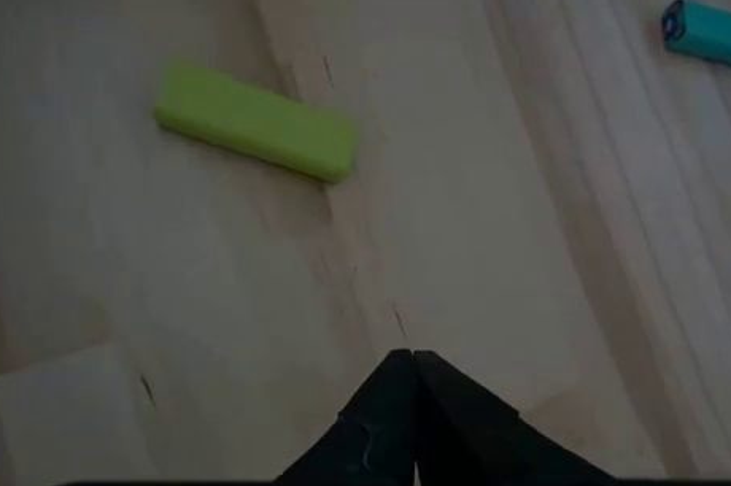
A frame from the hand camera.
open gripper how much for the yellow-green block @ column 212, row 108? approximately 1.0 in
Which is farther out, the yellow-green block @ column 212, row 108 or the green block @ column 706, row 32? the green block
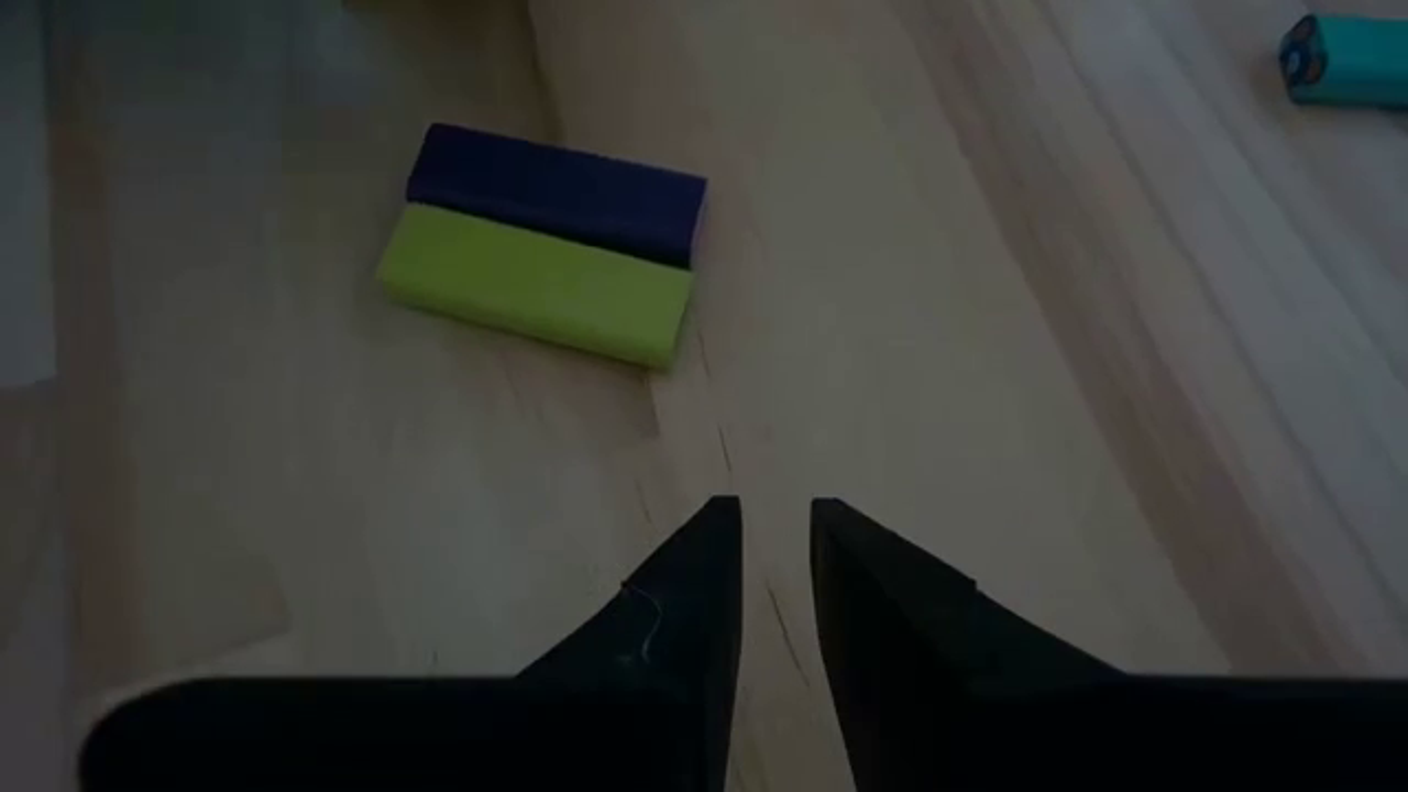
Which is farther out, the yellow-green block @ column 544, row 287 or the teal oblong plastic block @ column 1343, row 51? the teal oblong plastic block
